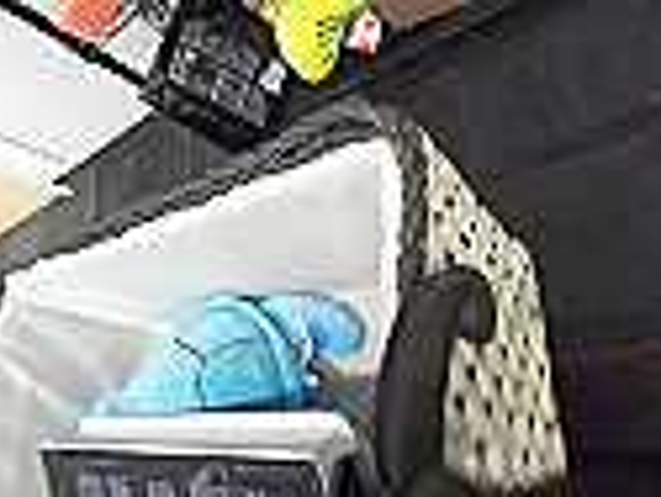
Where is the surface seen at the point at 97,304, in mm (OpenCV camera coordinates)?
(-193, 46, 371)

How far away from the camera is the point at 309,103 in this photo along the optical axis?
947 mm

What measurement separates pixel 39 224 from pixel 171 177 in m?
0.981

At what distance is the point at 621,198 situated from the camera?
77.4 cm

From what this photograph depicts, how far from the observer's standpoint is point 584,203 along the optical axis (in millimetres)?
803

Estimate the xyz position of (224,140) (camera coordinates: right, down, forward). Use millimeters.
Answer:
(-217, -222, 937)

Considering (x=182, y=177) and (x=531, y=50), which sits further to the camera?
(x=182, y=177)

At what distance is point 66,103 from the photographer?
57.66 inches

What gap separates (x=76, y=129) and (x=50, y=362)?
148.0 centimetres

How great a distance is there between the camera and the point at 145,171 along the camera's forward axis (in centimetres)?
163.5

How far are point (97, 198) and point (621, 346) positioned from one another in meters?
1.781

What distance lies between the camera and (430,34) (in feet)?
2.709

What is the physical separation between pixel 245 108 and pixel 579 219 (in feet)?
2.089

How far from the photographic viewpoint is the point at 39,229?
2.038 m

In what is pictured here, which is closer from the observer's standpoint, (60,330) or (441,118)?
(60,330)

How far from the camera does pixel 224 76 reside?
881mm
